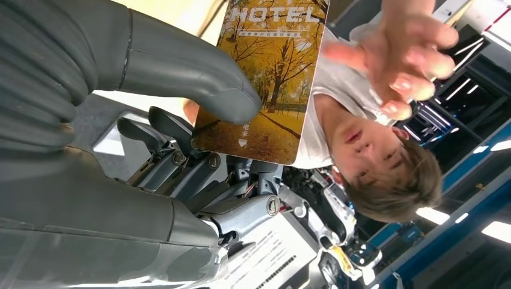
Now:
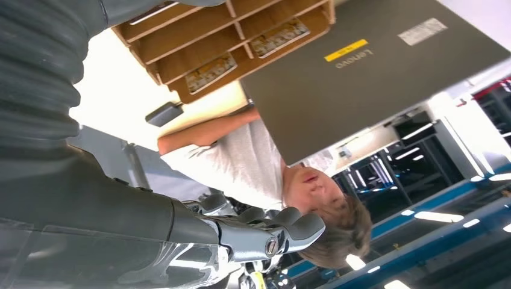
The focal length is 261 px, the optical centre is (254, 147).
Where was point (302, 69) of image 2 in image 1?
out of view
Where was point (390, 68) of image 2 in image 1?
out of view
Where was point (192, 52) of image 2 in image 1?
out of view
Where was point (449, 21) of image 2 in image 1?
out of view
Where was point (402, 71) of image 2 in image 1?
out of view
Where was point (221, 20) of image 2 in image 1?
out of view
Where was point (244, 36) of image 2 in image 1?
out of view
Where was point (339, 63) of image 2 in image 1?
out of view
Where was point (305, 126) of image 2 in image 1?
out of view
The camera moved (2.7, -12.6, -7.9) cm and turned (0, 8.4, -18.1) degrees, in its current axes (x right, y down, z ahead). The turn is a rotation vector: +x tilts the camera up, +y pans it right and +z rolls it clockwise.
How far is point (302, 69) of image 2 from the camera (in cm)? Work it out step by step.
Same point in image 1: out of view, so can't triangulate
Depth ≈ 40.4 cm
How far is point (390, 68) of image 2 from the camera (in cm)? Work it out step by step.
Same point in image 1: out of view, so can't triangulate
Depth ≈ 37.1 cm
